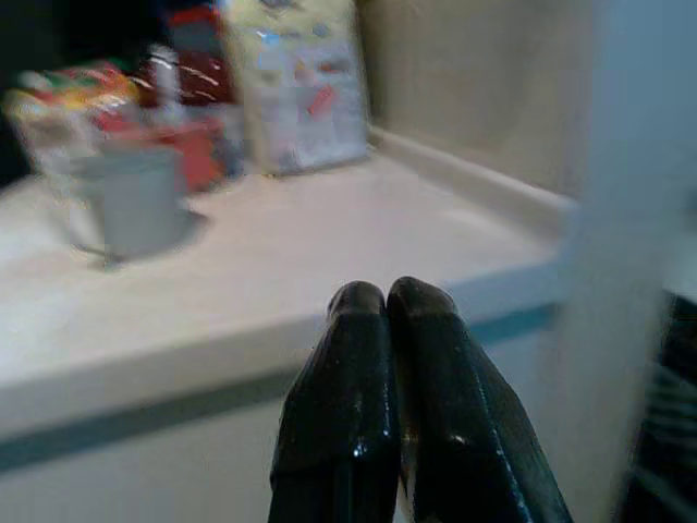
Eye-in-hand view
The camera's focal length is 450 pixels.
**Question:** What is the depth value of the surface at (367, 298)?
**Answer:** about 88 millimetres

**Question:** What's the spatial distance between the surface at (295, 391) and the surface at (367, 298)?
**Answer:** about 25 millimetres

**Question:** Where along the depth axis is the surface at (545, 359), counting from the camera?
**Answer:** about 352 millimetres

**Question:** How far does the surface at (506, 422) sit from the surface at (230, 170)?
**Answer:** about 577 millimetres

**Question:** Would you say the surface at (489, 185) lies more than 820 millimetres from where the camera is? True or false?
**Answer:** false

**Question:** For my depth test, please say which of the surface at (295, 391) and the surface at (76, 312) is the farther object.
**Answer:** the surface at (76, 312)

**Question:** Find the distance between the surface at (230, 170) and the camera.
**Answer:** about 589 millimetres

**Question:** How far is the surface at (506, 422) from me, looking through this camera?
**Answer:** about 62 millimetres

